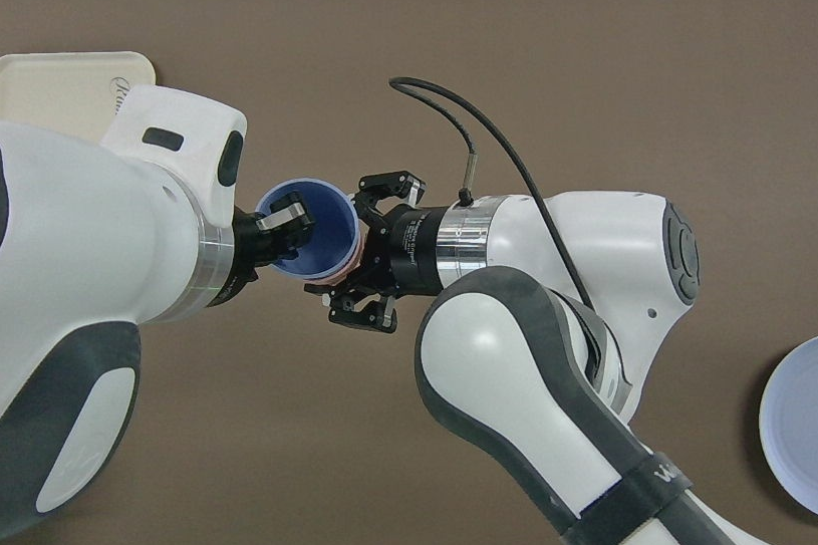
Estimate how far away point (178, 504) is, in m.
0.82
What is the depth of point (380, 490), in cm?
83.3
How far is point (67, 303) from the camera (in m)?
0.26
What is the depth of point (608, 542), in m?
0.33
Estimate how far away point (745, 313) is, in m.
0.85
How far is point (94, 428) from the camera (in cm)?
29.5
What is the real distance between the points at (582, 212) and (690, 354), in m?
0.47
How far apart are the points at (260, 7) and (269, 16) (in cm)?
1.7
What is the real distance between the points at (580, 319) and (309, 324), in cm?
50.5
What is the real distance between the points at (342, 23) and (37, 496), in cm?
74.5
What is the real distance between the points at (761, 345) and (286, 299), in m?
0.59
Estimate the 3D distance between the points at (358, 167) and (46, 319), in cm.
63.8
